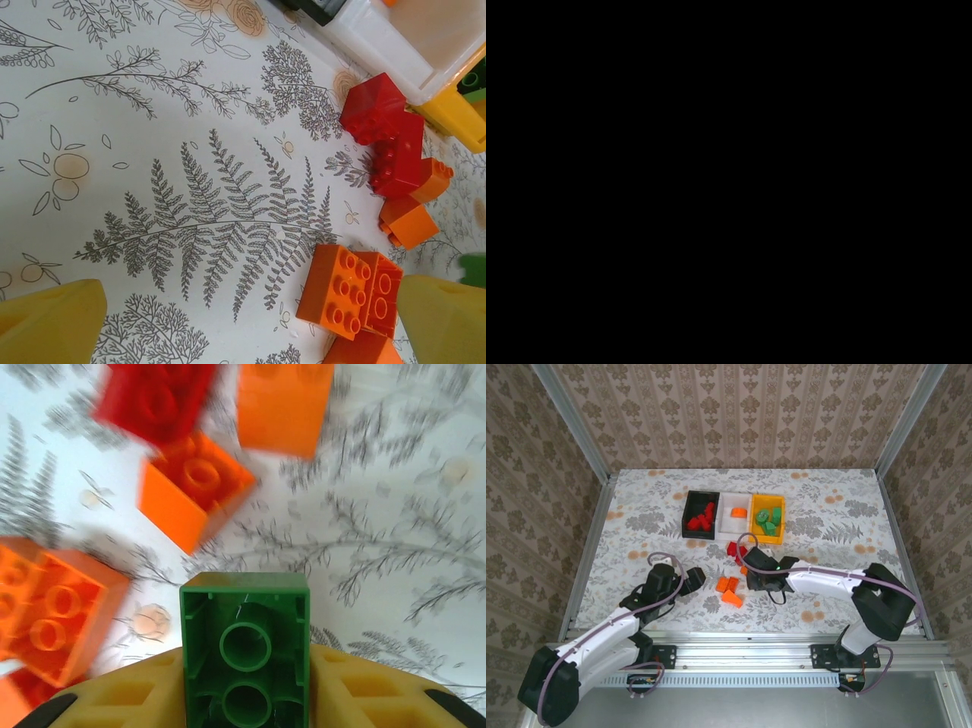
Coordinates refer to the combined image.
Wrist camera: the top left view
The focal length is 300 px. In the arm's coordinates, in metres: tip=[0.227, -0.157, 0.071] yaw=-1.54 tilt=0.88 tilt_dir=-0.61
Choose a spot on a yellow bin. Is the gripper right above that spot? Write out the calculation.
Yellow bin: at (455, 121)
Going straight down, the gripper lands at: (178, 277)
Gap right in the image ≈ 0.255 m
Gap up in the image ≈ 0.127 m
Image right, in the arm's axes = (cos(yaw), sin(yaw)) = (cos(-1.54), sin(-1.54)) = (0.031, -1.000)
Image up, in the arm's axes = (-sin(yaw), cos(yaw)) = (1.000, 0.031)
Move = gap right × image right + gap up × image up = 0.255 × (0.031, -1.000) + 0.127 × (1.000, 0.031) = (0.135, -0.251) m
Target = tip + move = (0.227, -0.157) + (0.135, -0.251) = (0.362, -0.408) m
Length of the move = √(0.135² + (-0.251)²) = 0.285 m
Lined up (within 0.02 m)? 0.285 ≥ 0.02, so no
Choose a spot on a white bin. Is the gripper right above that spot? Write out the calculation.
White bin: at (395, 45)
Going straight down, the gripper lands at: (178, 277)
Gap right in the image ≈ 0.144 m
Gap up in the image ≈ 0.158 m
Image right, in the arm's axes = (cos(yaw), sin(yaw)) = (cos(-1.54), sin(-1.54)) = (0.031, -1.000)
Image up, in the arm's axes = (-sin(yaw), cos(yaw)) = (1.000, 0.031)
Move = gap right × image right + gap up × image up = 0.144 × (0.031, -1.000) + 0.158 × (1.000, 0.031) = (0.162, -0.139) m
Target = tip + move = (0.227, -0.157) + (0.162, -0.139) = (0.389, -0.296) m
Length of the move = √(0.162² + (-0.139)²) = 0.213 m
Lined up (within 0.02 m)? 0.213 ≥ 0.02, so no
